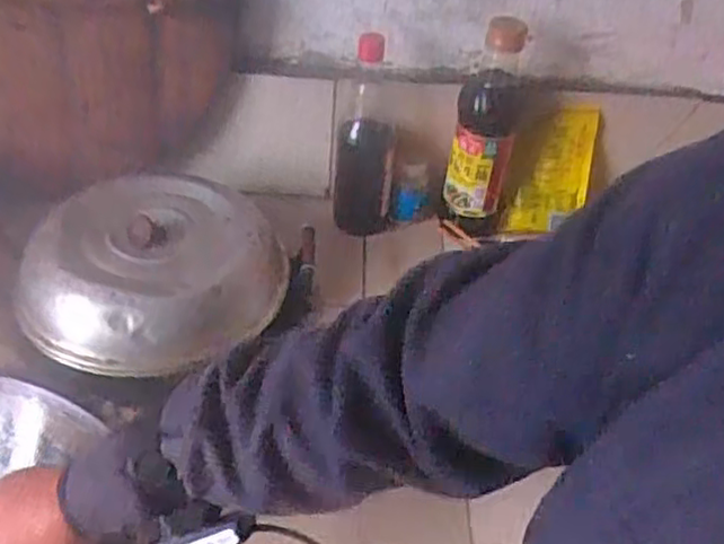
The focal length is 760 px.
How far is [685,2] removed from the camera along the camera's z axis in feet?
2.988

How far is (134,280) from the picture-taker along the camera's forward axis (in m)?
0.738

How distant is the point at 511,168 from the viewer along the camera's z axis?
0.933 m

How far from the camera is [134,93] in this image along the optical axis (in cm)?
87.5

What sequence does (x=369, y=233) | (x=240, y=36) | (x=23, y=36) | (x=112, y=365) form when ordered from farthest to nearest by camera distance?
(x=369, y=233)
(x=240, y=36)
(x=23, y=36)
(x=112, y=365)

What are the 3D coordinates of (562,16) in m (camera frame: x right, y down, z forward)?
(0.238, -0.304, 0.902)

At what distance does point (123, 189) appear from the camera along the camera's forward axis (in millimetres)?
819

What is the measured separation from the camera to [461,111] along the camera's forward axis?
0.909 meters

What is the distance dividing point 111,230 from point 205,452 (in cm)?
39.4

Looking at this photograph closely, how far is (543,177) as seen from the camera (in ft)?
3.220

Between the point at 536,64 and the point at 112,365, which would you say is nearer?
the point at 112,365

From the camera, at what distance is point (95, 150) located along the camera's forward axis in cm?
91.8

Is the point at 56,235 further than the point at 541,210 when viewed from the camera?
No

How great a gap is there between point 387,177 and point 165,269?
313 millimetres

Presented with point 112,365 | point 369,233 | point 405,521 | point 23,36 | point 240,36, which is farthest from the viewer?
point 369,233

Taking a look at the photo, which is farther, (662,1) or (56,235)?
(662,1)

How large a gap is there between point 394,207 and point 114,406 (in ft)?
1.394

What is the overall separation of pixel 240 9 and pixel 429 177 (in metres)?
0.302

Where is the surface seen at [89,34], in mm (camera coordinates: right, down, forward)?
(-292, -255, 814)

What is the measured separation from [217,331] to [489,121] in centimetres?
44.1

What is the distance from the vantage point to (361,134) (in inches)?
35.09

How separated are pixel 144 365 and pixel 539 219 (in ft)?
1.764

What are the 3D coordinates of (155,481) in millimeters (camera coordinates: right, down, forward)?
(-134, 135, 490)
